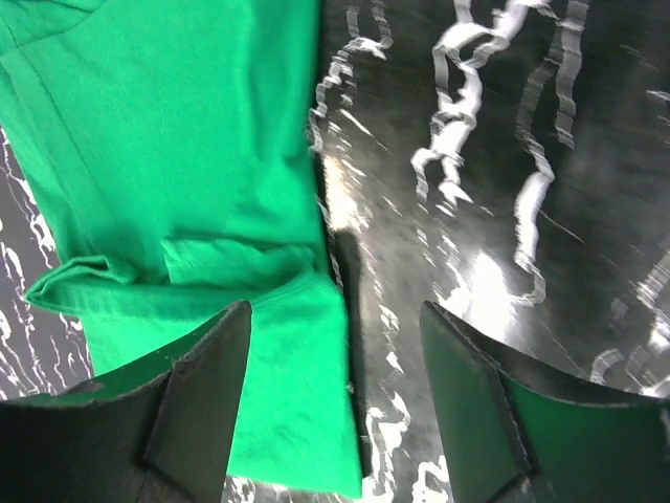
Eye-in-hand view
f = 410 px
Of the spot at pixel 200,453 and the spot at pixel 91,332, the lower depth value goes to the spot at pixel 200,453.
Of the spot at pixel 387,269 and the spot at pixel 522,377, the one nearer the lens is the spot at pixel 522,377.
From the spot at pixel 523,193 to the spot at pixel 387,269 it is 8 cm.
